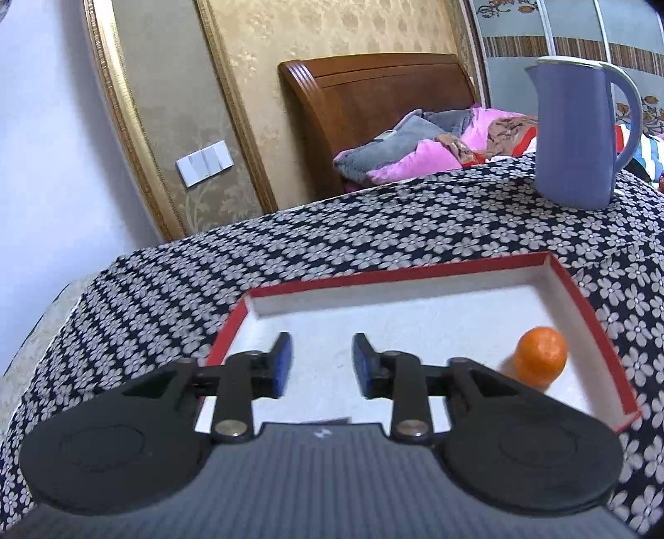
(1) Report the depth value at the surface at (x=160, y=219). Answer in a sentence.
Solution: Looking through the camera, the surface at (x=160, y=219) is about 0.806 metres away.
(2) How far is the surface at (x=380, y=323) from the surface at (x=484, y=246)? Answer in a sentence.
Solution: The Euclidean distance from the surface at (x=380, y=323) to the surface at (x=484, y=246) measures 0.172 metres.
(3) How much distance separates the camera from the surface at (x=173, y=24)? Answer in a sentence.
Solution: Seen from the camera, the surface at (x=173, y=24) lies at a depth of 0.654 metres.
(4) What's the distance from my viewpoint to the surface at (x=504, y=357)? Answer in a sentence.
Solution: The image puts the surface at (x=504, y=357) at a depth of 0.209 metres.
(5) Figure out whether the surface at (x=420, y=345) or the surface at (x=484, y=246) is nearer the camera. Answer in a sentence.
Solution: Between the surface at (x=484, y=246) and the surface at (x=420, y=345), the lens is nearest to the surface at (x=420, y=345).
